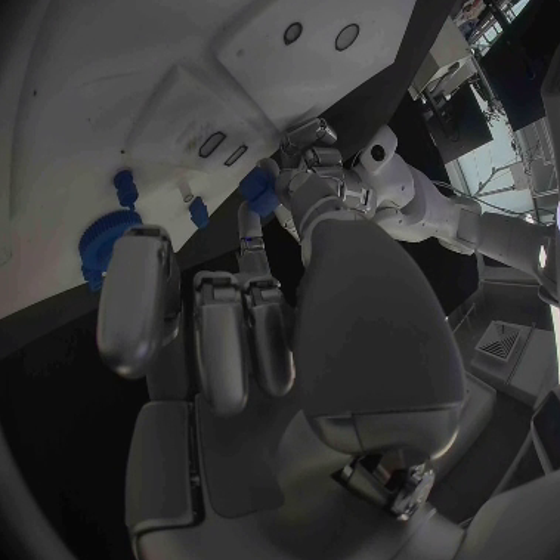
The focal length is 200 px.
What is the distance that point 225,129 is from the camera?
124 mm

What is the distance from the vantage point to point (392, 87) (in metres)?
0.22

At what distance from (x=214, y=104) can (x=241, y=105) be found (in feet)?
0.09

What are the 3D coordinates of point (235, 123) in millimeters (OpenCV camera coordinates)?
(-35, -91, 125)

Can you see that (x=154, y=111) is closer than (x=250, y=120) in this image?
Yes

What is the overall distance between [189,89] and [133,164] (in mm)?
58

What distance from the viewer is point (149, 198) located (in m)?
0.14

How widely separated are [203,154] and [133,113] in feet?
0.21

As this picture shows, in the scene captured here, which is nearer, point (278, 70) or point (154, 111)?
point (154, 111)

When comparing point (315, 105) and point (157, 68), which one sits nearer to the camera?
point (157, 68)

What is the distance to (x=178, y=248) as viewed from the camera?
29.7cm

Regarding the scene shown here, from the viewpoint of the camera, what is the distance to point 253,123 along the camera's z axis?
0.461 feet

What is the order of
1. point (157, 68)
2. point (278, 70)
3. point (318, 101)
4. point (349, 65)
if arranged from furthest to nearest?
point (318, 101)
point (349, 65)
point (278, 70)
point (157, 68)

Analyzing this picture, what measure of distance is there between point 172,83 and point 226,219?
28.4cm

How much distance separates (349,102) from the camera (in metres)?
0.21

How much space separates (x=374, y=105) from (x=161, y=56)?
13.16 inches

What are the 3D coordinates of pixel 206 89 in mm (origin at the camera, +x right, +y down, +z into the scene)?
(-44, -84, 86)

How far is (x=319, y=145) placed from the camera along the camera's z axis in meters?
0.20

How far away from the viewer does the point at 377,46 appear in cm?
11.2

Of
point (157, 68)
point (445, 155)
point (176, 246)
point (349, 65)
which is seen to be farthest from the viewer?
point (445, 155)

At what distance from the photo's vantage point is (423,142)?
100.9cm

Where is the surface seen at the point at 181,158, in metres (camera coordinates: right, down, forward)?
(-0.072, -0.067, 0.121)

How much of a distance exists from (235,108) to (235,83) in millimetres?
18
